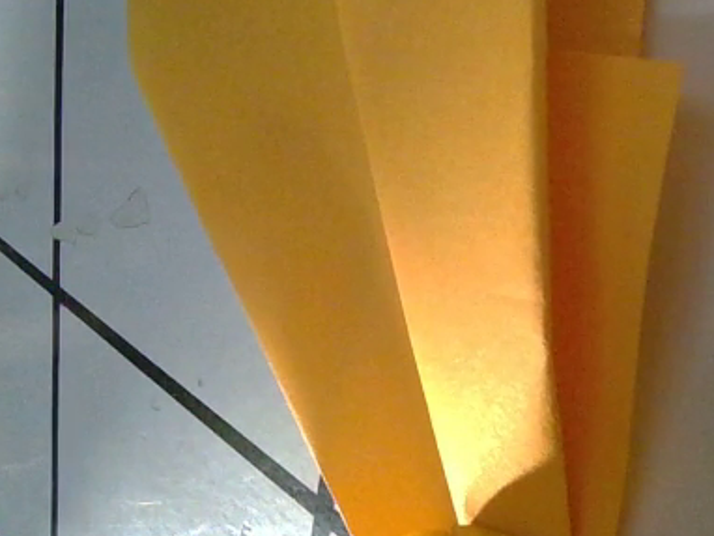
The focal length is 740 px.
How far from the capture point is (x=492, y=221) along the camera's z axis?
3.12 inches

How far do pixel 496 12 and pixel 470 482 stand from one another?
0.053 m

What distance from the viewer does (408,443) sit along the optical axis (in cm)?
9.7

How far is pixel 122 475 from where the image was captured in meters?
0.168

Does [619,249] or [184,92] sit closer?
[619,249]

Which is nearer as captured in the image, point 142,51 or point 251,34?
point 251,34

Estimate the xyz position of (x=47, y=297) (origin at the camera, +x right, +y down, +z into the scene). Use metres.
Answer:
(-0.075, 0.008, 0.188)

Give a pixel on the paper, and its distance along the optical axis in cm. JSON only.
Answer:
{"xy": [438, 213], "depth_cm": 8.4}

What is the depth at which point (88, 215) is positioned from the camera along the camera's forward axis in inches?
6.51

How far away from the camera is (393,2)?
0.083 m

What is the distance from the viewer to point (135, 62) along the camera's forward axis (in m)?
0.138

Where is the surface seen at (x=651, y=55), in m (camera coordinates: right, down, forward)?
(0.028, -0.020, 0.069)

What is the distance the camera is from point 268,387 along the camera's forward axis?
0.402 ft

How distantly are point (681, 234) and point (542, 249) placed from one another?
0.046 feet

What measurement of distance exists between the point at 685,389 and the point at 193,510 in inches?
4.18

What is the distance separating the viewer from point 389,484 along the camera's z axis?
0.328 ft

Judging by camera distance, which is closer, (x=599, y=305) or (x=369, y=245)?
(x=599, y=305)
